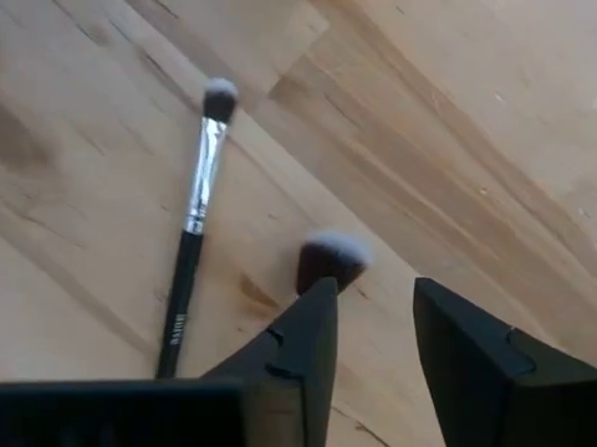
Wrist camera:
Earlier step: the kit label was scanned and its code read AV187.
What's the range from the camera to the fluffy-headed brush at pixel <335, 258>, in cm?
14.7 centimetres

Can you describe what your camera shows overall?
Two brushes with dark bristles and pale tips are on a light wooden surface. One is slim with a silver ferrule and a black handle, while only the wider head of the other shows beyond my gripper. My dark gripper jaws fill the bottom of the view.

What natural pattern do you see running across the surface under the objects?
Woodgrain

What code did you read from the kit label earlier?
It was AV187.

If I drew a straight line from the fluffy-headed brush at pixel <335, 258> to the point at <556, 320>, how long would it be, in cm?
8.8 centimetres

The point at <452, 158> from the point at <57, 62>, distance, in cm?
14.7 centimetres

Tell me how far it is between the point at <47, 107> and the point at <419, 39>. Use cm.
13.7 centimetres

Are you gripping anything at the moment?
The jaws are apart and don't appear to be gripping anything, though a dark, pale-tipped brush head shows just beyond them.

